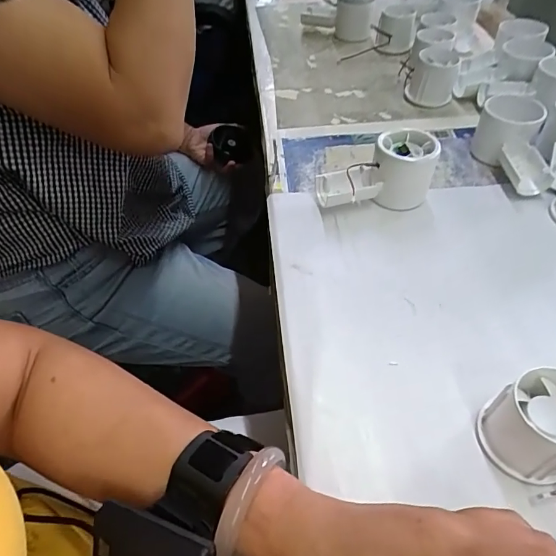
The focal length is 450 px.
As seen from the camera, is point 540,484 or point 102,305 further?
point 102,305

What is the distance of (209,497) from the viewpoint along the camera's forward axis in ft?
0.756

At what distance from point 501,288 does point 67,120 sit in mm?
404

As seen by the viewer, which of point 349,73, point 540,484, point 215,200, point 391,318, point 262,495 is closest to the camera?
point 262,495

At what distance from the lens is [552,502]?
0.265 m

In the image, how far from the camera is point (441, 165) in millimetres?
495

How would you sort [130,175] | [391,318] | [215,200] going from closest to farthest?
[391,318] < [130,175] < [215,200]

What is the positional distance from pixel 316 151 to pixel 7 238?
14.58 inches

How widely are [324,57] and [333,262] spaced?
433 mm

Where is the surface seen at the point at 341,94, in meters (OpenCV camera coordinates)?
(0.085, -0.244, 0.604)

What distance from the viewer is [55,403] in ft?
0.878

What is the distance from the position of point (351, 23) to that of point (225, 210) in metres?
0.381

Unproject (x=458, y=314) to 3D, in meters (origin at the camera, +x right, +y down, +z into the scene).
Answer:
(0.145, 0.029, 0.360)

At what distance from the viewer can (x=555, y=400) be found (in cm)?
27.2

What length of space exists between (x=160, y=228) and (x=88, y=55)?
30.2 centimetres

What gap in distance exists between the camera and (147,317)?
0.604m

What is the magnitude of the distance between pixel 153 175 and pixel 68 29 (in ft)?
0.841

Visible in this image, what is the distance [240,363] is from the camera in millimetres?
673

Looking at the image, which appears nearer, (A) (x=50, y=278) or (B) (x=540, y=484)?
(B) (x=540, y=484)

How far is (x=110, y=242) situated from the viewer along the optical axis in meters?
0.551

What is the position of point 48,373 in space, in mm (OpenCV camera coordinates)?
(-144, 60, 274)

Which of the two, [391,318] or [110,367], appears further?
[391,318]

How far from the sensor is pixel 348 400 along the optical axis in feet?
1.033
